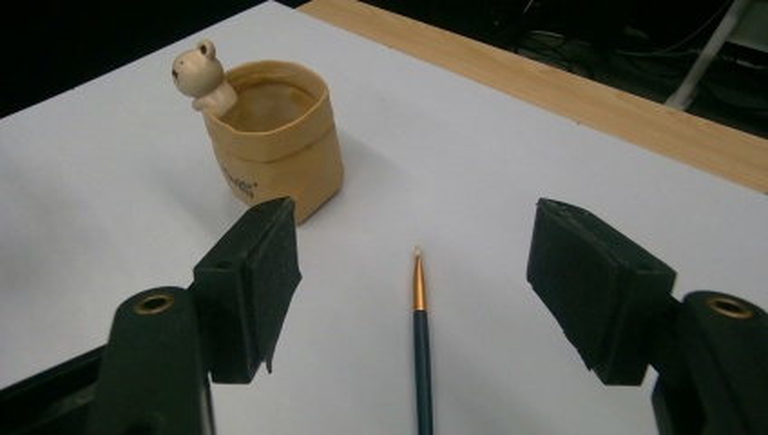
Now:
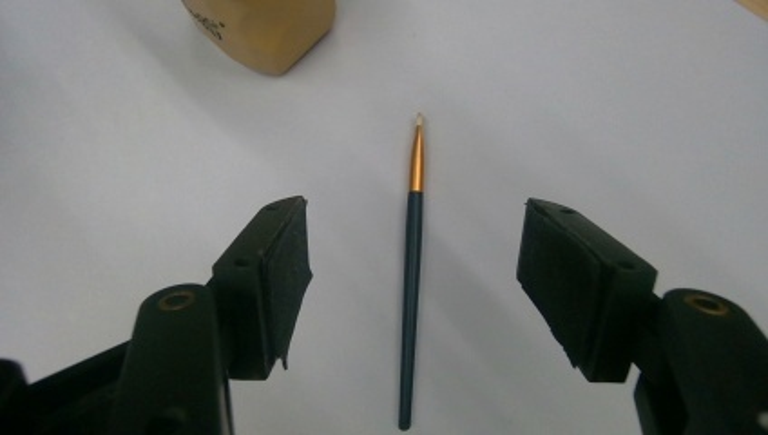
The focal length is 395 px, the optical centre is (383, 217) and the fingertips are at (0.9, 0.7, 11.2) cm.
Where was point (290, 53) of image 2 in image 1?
[308, 205]
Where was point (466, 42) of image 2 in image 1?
[451, 192]
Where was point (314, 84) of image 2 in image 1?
[327, 231]
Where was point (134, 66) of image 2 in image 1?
[176, 224]
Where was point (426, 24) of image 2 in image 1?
[417, 182]
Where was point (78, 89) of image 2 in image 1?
[124, 243]
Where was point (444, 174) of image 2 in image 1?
[445, 291]
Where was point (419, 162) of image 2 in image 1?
[420, 285]
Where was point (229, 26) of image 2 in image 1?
[260, 185]
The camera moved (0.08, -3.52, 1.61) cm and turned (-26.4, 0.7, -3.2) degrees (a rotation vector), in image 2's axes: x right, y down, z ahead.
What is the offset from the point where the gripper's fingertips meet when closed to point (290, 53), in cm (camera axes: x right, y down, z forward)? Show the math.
Match in image 1: (308, 205)
Lens distortion: small
Corrected for the turn = (308, 205) rotated by (26.4, -0.7, 3.2) degrees = (299, 0)
Shift in y = 0 - 53 = -53 px
Pixels from centre = 0 - 217 = -217 px
Depth = (focal length * move down - pixels from centre * move ahead) / shift = (395 * (-3.52) - (-217) * 1.61) / (-53) = (-1390.4 - (-349.37)) / (-53) = -1041.03 / (-53) = 19.6 cm
Right of the camera = (x - centre x) * depth / focal length = (290 - 383) * 19.6 / 395 = -4.6 cm
Down from the camera = (y - centre y) * depth / focal length = (53 - 217) * 19.6 / 395 = -8.1 cm
Offset = (right, down, depth) - fingertips = (-4.6, -8.1, 19.6) - (0.9, 0.7, 11.2) = (-5.5, -8.8, 8.4) cm
Between the fingers? no
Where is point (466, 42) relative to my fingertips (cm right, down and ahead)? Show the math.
Match in image 1: (451, 192)
Lens distortion: small
Corrected for the turn = (451, 192) rotated by (26.4, -0.7, 3.2) degrees = (463, -6)
Shift in y = -6 - 42 = -48 px
Pixels from centre = -6 - 217 = -223 px
Depth = (focal length * move down - pixels from centre * move ahead) / shift = (395 * (-3.52) - (-223) * 1.61) / (-48) = (-1390.4 - (-359.03)) / (-48) = -1031.37 / (-48) = 21.5 cm
Right of the camera = (x - centre x) * depth / focal length = (466 - 383) * 21.5 / 395 = 4.5 cm
Down from the camera = (y - centre y) * depth / focal length = (42 - 217) * 21.5 / 395 = -9.5 cm
Offset = (right, down, depth) - fingertips = (4.5, -9.5, 21.5) - (0.9, 0.7, 11.2) = (3.6, -10.2, 10.3) cm
Between the fingers? no
